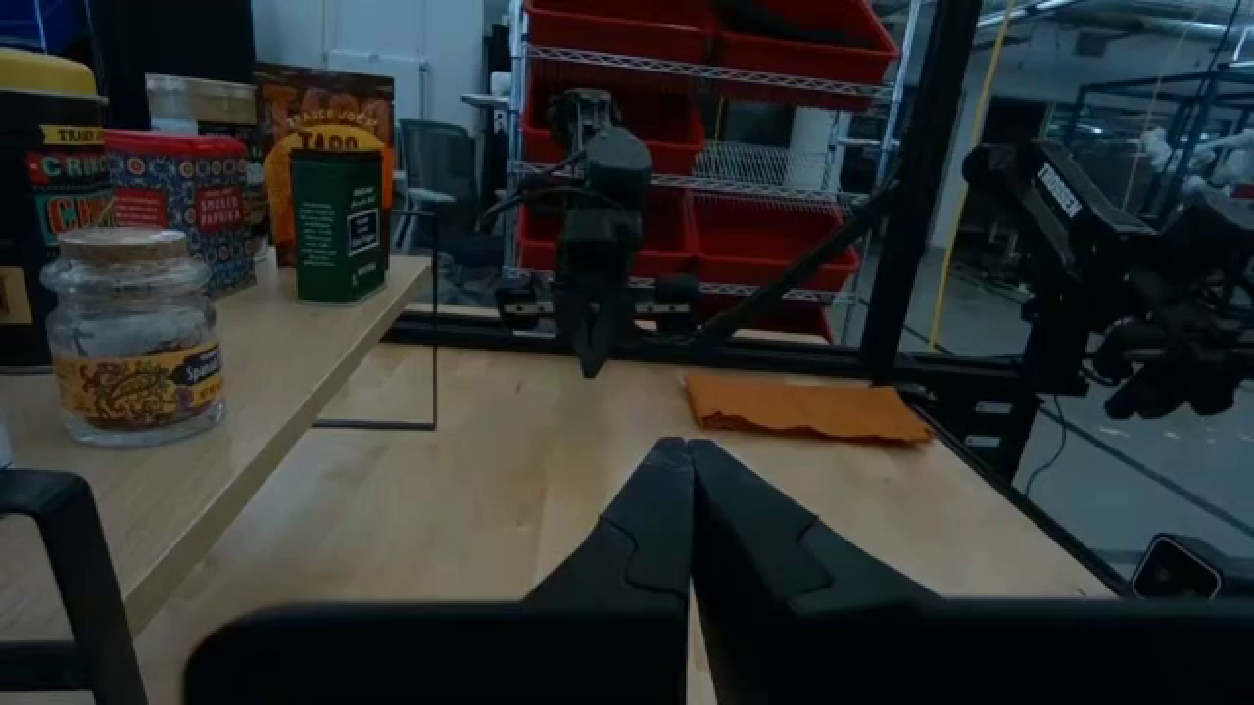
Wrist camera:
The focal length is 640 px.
<question>What is the real-world size of the small cork-topped spice jar @ (138, 355) at its longest?</question>
<answer>6.6 cm</answer>
<question>Is it the orange cloth or the small cork-topped spice jar @ (138, 355) that's farther from the camera?</question>
<answer>the orange cloth</answer>
<question>Checking: how far is the green-lidded spice jar @ (337, 183) from the small cork-topped spice jar @ (138, 355)?</question>
<answer>17.2 cm</answer>
<question>Hey, how wide's the green-lidded spice jar @ (337, 183)?</question>
<answer>4.9 cm</answer>
